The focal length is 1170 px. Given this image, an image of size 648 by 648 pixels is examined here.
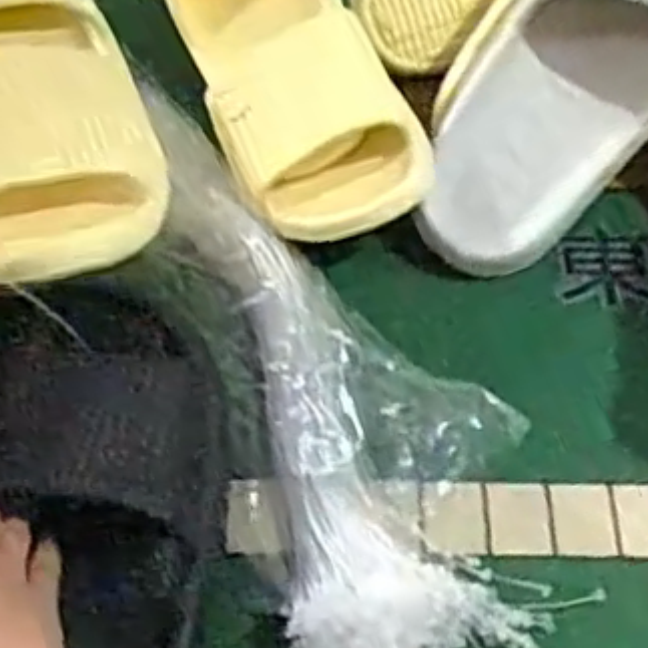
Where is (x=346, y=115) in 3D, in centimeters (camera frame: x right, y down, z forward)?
(1.2, -11.1, 63.2)

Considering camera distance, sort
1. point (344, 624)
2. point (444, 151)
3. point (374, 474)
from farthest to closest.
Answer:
point (444, 151)
point (374, 474)
point (344, 624)

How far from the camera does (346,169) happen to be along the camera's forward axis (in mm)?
642

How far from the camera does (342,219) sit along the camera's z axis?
63.2 cm

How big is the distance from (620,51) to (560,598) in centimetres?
30.5

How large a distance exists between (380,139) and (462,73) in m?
0.084

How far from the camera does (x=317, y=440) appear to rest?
54.6 cm

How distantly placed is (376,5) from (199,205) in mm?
180

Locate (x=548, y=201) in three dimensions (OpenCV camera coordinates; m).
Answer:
(0.123, -0.067, 0.646)

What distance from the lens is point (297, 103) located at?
633 millimetres

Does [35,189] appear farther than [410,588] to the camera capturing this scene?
Yes

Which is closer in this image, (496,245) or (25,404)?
(25,404)

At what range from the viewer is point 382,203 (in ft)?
2.054

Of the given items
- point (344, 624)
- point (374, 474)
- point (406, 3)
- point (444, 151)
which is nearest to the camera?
point (344, 624)

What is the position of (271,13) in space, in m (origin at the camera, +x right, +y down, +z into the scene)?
(-0.030, -0.182, 0.701)

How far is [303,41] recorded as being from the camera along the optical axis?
2.047 feet

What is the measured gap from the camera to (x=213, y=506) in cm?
54.7

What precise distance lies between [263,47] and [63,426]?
0.238 m

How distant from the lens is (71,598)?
492mm

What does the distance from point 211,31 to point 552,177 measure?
9.17 inches

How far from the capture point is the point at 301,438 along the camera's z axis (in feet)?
1.800

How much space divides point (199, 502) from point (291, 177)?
197 mm

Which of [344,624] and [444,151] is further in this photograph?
[444,151]
